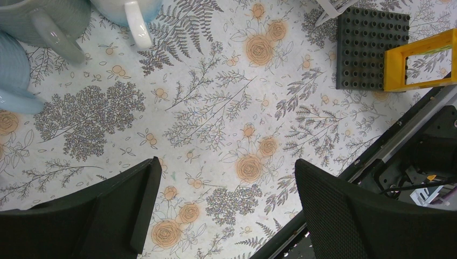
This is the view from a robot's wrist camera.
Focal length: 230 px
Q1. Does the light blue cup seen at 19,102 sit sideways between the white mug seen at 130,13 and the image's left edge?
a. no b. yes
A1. b

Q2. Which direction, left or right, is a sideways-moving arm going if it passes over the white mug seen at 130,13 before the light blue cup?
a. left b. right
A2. a

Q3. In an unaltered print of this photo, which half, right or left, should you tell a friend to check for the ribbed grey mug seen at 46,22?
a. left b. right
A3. a

